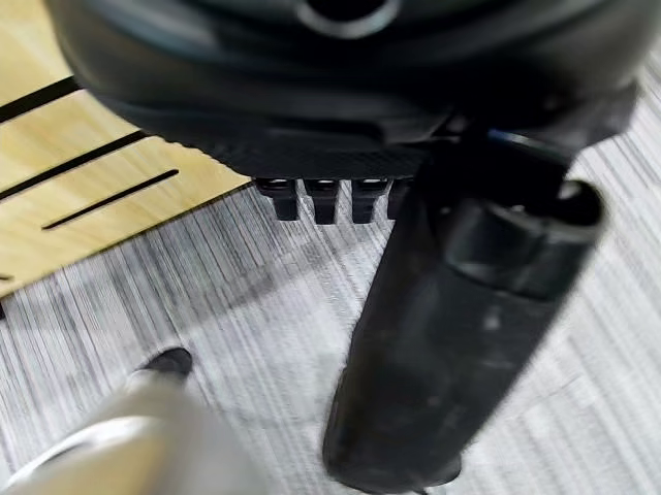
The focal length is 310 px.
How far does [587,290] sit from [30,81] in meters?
0.889

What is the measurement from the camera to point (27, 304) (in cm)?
58.7

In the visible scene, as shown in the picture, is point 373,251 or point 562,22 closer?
point 562,22

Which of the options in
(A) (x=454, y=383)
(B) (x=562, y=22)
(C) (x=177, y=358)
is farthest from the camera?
(C) (x=177, y=358)

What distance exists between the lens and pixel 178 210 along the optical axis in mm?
545

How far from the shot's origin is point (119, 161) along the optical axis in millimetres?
379

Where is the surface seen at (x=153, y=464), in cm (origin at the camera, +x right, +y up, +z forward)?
(-10.5, -11.1, 17.0)

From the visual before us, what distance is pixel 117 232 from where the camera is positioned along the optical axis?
0.515 metres

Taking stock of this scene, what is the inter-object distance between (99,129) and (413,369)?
15.99 inches

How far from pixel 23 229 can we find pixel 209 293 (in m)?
0.276

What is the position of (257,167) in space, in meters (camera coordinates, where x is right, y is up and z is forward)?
(-0.022, 0.023, 0.078)

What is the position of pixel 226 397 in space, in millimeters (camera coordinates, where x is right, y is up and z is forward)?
(-218, -251, 574)

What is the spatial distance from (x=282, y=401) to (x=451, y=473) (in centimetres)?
55.4

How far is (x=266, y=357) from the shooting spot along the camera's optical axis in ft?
1.940

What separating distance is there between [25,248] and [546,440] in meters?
0.919

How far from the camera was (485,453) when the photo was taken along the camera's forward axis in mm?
584

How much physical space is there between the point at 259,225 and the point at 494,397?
0.618 m

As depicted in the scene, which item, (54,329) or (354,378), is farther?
(54,329)

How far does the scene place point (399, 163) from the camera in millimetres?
66

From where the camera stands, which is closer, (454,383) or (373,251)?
(454,383)

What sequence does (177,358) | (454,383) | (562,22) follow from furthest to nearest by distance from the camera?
(177,358) > (454,383) > (562,22)

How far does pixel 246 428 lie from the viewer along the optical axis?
0.566 metres

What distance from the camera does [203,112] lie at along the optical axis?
5.3 cm
